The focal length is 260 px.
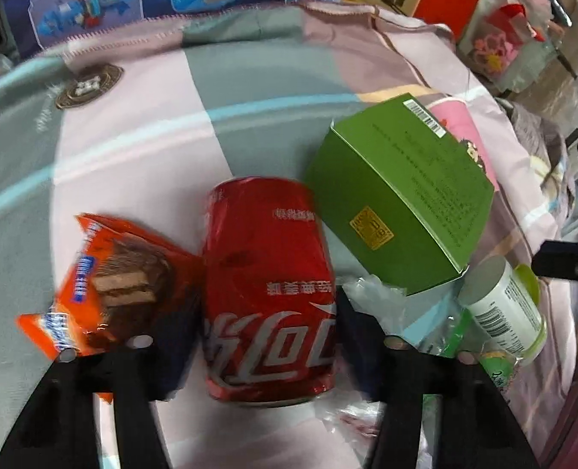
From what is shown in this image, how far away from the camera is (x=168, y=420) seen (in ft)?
0.33

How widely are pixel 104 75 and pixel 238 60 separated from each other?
146mm

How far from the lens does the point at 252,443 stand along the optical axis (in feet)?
0.35

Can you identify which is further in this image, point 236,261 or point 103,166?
point 103,166

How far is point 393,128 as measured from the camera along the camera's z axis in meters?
0.13

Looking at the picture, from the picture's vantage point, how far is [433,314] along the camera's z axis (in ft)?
0.53

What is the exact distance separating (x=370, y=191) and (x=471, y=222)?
2.41 inches

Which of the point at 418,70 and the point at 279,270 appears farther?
the point at 418,70

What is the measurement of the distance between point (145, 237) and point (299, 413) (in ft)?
0.41

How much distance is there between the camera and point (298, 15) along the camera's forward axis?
0.787ft

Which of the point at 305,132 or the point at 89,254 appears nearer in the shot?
the point at 89,254

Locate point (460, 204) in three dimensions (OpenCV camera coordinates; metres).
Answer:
(0.093, -0.015, 0.120)

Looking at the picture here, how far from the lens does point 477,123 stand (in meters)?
0.26

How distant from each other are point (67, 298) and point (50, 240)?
0.273ft

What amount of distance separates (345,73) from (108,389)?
0.32 metres

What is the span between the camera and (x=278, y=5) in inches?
8.78

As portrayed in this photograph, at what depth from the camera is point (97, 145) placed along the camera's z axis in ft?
0.51

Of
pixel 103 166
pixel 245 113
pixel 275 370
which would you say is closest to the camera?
pixel 275 370

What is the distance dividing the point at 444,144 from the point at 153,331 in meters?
0.18

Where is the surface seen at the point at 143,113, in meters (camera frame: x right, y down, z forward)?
(-0.117, -0.099, 0.174)

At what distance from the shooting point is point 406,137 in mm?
129

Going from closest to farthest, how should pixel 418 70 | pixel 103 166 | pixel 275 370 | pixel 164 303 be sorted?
pixel 275 370 → pixel 164 303 → pixel 103 166 → pixel 418 70

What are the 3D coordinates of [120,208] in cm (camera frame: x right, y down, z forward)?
(-10.5, -1.6, 14.1)
